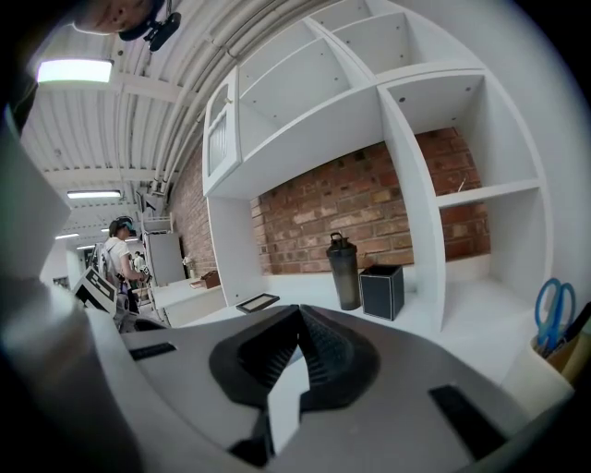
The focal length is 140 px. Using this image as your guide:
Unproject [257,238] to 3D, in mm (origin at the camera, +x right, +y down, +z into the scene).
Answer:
(-254, 10, 842)

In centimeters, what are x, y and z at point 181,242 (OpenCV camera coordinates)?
(-207.2, 9.5, 205.6)

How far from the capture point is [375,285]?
0.969 ft

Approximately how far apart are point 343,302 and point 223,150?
2.162ft

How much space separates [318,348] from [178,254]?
2.670 meters

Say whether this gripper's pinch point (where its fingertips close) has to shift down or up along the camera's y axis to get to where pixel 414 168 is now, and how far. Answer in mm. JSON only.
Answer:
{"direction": "up", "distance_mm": 174}

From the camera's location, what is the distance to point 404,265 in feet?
1.348

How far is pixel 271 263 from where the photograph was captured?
0.794 metres

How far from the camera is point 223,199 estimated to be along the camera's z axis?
610 mm

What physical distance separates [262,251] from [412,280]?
0.744 meters

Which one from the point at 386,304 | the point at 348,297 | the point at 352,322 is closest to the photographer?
the point at 352,322

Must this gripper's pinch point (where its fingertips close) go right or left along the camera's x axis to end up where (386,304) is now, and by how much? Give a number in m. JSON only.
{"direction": "right", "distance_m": 0.212}

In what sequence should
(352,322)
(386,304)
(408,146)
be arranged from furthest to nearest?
(386,304)
(408,146)
(352,322)

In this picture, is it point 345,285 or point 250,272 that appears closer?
point 345,285

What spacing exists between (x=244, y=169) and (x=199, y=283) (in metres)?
1.173

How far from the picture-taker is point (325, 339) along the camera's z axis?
0.070m

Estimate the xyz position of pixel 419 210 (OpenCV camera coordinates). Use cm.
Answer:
(24.0, -5.3, 22.3)

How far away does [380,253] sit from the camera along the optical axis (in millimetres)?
471

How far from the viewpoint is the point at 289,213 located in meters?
0.684

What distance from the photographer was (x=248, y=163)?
15.86 inches

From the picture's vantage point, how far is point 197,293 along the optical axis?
0.877m

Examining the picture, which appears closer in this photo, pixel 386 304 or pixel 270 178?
pixel 386 304

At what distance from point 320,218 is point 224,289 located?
1.706 feet

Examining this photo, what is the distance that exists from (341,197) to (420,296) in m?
0.432

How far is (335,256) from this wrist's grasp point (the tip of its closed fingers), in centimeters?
29.6

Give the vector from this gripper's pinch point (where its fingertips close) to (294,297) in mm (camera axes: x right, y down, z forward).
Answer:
(-10, 197, 442)

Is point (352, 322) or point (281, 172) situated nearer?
point (352, 322)
